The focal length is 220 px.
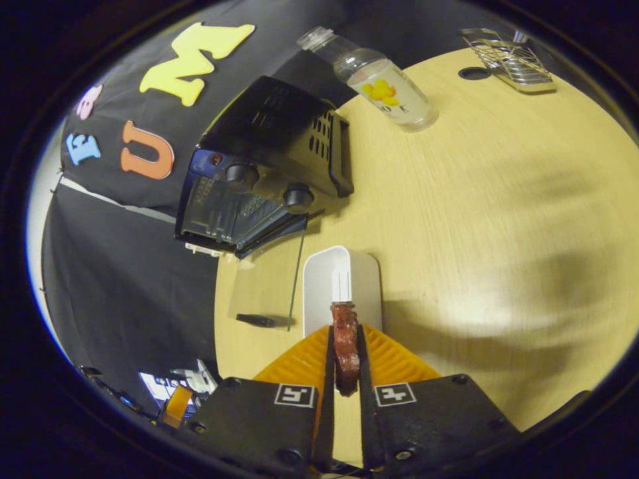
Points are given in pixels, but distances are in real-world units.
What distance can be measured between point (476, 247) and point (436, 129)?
0.161 m

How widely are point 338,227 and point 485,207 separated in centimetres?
17.6

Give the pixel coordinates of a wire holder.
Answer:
[506, 57]

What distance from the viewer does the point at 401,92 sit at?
0.504 feet

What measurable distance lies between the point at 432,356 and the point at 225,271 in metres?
0.750

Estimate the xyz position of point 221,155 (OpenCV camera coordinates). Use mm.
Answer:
(-92, -88, 169)

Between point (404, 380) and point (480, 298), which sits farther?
point (480, 298)

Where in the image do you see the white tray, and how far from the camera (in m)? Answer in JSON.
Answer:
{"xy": [340, 283], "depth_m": 0.227}

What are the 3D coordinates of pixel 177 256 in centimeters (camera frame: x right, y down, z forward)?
(-73.7, 9.0, 91.7)

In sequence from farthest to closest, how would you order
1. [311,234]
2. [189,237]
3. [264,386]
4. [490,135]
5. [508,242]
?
1. [189,237]
2. [311,234]
3. [490,135]
4. [508,242]
5. [264,386]

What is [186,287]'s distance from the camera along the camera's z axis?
3.096ft

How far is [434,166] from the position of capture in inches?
7.06

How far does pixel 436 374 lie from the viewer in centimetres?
6.9

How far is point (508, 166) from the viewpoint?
11.6cm

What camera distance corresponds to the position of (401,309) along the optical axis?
0.168 metres

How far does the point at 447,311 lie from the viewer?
134mm

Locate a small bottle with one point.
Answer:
[380,82]

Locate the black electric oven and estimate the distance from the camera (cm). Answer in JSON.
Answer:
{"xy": [259, 173], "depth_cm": 19.7}

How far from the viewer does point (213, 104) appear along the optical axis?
0.432 meters

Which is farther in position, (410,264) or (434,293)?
(410,264)
